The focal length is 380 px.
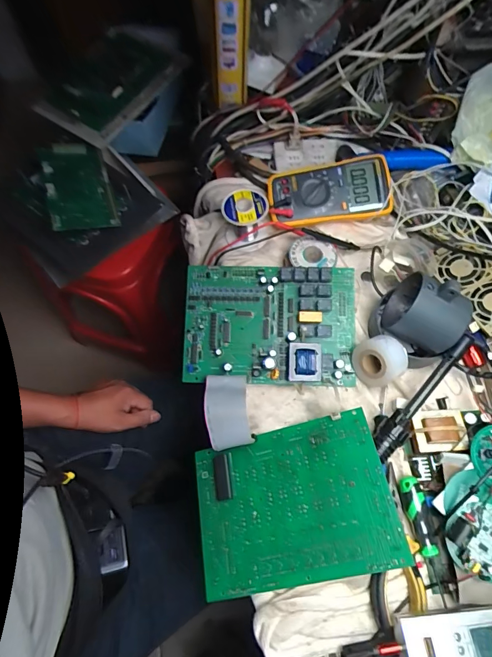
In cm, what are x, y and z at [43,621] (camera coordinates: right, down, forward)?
(-18.7, 27.1, 35.0)

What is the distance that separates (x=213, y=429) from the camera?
0.446 meters

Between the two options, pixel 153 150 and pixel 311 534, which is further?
pixel 153 150

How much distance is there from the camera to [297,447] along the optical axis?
0.448 m

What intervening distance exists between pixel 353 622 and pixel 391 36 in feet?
2.623

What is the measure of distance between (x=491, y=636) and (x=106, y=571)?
39.0 cm

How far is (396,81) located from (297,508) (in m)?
0.750

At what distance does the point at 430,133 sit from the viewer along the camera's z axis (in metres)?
0.651

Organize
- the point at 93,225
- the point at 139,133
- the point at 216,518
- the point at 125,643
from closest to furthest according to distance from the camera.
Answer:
the point at 216,518, the point at 125,643, the point at 93,225, the point at 139,133

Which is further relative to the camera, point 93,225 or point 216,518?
point 93,225

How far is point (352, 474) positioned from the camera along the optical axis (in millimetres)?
413

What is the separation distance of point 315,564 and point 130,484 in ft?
1.047

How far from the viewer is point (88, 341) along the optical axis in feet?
3.640

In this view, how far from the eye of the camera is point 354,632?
0.395 metres

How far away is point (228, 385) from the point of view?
0.472 m

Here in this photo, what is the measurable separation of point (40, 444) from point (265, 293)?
1.228 feet

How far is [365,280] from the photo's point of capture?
0.556 m

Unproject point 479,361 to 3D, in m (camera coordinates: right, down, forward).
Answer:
(0.308, 0.043, 0.498)

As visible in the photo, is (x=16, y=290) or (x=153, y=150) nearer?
(x=153, y=150)

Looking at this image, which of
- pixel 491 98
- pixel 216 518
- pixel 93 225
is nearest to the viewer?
pixel 216 518

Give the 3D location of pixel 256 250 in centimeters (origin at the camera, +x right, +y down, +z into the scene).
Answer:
(1.5, -11.6, 56.2)

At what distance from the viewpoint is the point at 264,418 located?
475 mm

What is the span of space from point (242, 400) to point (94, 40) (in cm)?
88.8
